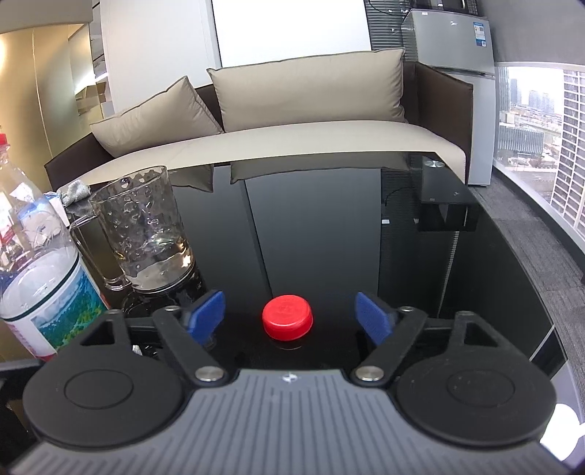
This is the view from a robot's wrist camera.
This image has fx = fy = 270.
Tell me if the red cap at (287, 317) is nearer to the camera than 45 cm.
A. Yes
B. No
A
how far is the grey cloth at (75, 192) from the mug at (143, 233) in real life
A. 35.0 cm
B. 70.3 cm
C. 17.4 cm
B
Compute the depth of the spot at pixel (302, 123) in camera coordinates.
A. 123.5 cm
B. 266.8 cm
A
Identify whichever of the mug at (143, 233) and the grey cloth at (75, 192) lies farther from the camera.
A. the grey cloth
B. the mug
A
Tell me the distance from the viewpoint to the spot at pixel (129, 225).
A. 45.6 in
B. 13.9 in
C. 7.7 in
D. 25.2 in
C
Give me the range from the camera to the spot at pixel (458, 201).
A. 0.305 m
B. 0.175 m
A
